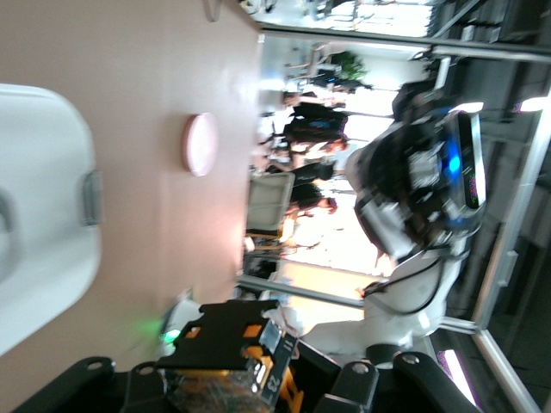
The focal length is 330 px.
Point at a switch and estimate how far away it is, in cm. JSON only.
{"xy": [236, 379], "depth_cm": 8.8}
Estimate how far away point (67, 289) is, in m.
0.410
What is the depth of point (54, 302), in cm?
39.4
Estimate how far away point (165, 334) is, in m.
0.975
